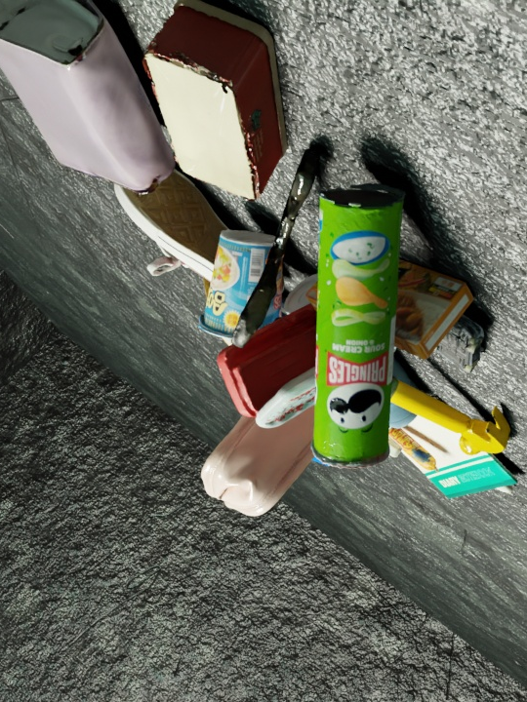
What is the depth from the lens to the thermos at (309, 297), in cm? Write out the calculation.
Edges: (295, 286), (414, 417)
Real size across the view ≈ 20.9 cm
Size in the image = √((414 - 295)² + (417 - 286)²) = 177 px
Focal length ≈ 900 px
Distance = focal length · real size / size in the image = 900 · 20.9 / 177 = 106.3 cm
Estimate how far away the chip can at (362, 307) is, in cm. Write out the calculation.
Edges: (360, 185), (353, 465)
Real size across the view ≈ 23.9 cm
Size in the image = √((360 - 353)² + (465 - 185)²) = 280 px
Distance = focal length · real size / size in the image = 900 · 23.9 / 280 = 76.8 cm
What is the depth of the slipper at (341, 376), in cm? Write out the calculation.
Edges: (340, 307), (340, 430)
Real size across the view ≈ 16.0 cm
Size in the image = 430 - 307 = 123 px
Distance = focal length · real size / size in the image = 900 · 16.0 / 123 = 117.1 cm
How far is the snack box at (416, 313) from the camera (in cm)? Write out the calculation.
Edges: (307, 279), (483, 342)
Real size across the view ≈ 17.3 cm
Size in the image = √((483 - 307)² + (342 - 279)²) = 187 px
Distance = focal length · real size / size in the image = 900 · 17.3 / 187 = 83.3 cm
